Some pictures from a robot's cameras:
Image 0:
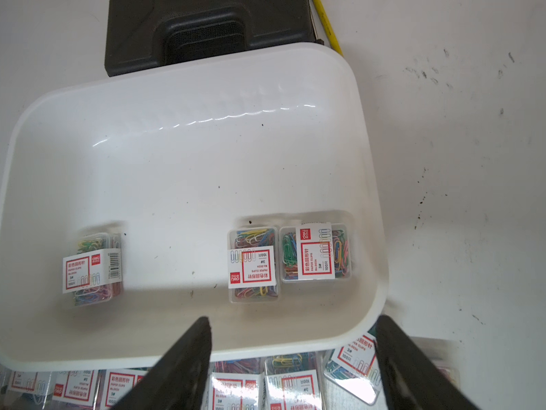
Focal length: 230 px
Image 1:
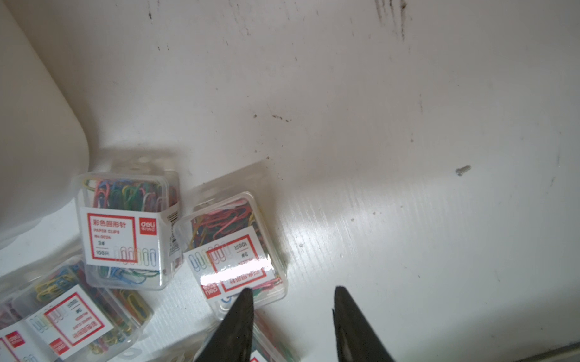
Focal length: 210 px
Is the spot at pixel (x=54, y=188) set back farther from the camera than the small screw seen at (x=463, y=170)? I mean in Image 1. No
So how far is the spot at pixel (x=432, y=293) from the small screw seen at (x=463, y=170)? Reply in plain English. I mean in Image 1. The distance of the spot at pixel (x=432, y=293) from the small screw seen at (x=463, y=170) is about 0.087 m.
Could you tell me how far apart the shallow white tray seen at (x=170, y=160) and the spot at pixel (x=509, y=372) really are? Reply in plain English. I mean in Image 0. Straight-line distance, the shallow white tray seen at (x=170, y=160) to the spot at pixel (x=509, y=372): 0.406 m.
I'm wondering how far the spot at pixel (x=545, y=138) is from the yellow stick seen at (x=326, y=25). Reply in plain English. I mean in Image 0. The direct distance between the yellow stick seen at (x=326, y=25) and the spot at pixel (x=545, y=138) works out to 0.277 m.
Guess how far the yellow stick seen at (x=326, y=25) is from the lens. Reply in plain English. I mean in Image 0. The estimated depth of the yellow stick seen at (x=326, y=25) from the camera is 0.289 m.
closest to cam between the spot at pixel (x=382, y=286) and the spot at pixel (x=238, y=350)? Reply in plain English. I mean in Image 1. Measured from the camera, the closer of the spot at pixel (x=382, y=286) and the spot at pixel (x=238, y=350) is the spot at pixel (x=238, y=350).
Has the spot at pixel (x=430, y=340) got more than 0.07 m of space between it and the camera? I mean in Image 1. Yes
